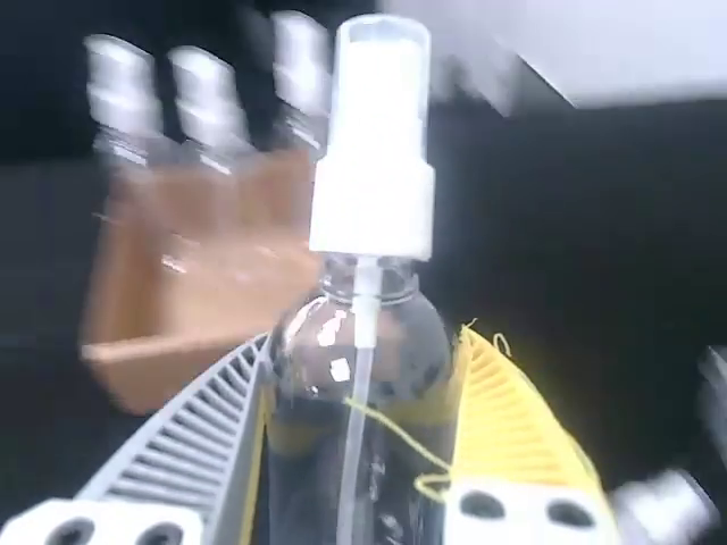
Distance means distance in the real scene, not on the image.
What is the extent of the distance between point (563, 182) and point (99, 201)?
1.402 ft

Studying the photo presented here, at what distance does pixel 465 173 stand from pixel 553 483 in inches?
17.46

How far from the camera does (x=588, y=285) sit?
38.2 centimetres

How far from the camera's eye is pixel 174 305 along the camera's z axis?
0.368m

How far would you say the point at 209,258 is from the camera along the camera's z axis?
407 millimetres

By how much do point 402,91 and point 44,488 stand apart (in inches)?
11.04

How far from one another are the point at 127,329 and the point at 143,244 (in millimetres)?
95

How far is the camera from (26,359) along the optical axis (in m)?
0.335

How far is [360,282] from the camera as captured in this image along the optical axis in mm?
105

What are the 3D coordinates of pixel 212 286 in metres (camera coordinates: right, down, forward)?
(-0.101, 0.016, 0.383)

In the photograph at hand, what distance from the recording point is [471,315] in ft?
1.188

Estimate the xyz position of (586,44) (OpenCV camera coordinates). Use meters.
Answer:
(0.489, -0.457, 1.073)

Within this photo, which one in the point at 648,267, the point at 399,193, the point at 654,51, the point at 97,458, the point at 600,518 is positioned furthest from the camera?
the point at 654,51

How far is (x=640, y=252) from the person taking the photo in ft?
1.337

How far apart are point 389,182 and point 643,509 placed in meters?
0.247

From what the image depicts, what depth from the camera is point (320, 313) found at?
0.109 metres

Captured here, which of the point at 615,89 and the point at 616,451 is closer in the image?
the point at 616,451

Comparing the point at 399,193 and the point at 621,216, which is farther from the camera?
the point at 621,216

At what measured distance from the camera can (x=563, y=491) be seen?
3.08 inches

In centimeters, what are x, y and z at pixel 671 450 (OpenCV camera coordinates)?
(17.6, 10.1, 28.3)

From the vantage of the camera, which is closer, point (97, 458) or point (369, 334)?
point (369, 334)

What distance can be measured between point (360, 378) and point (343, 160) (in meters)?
0.044

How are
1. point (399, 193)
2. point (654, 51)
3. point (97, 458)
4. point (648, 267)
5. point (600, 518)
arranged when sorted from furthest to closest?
point (654, 51) → point (648, 267) → point (97, 458) → point (399, 193) → point (600, 518)
